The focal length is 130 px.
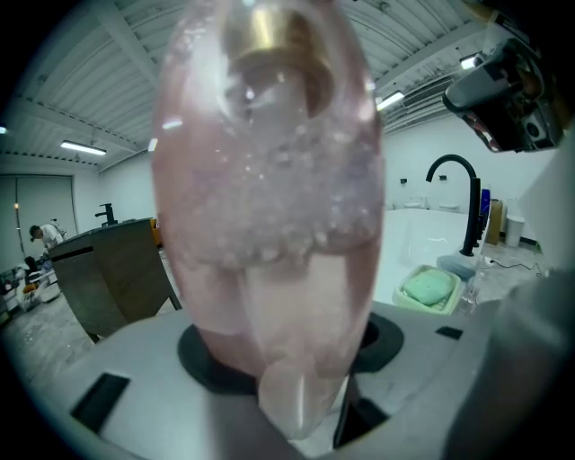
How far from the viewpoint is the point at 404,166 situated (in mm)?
2858

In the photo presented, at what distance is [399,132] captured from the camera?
8.787 feet

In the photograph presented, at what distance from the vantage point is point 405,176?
2.90 m

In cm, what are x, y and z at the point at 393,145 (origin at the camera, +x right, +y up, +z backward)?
(294.8, 236.0, -297.0)

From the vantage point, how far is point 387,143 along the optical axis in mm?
3135

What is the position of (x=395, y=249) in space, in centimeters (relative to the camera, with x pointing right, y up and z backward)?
(89.8, -18.0, -98.7)

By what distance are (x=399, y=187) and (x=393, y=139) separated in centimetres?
140.0

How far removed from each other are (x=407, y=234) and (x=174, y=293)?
6.276 ft

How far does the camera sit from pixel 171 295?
70.9cm

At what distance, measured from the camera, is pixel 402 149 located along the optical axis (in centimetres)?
278.5

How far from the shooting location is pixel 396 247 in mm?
987

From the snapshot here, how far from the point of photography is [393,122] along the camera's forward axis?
2439 millimetres

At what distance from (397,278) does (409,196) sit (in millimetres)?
3319

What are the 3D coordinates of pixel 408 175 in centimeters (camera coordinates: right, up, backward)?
(314.4, 141.4, -282.6)

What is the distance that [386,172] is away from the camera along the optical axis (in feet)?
11.31
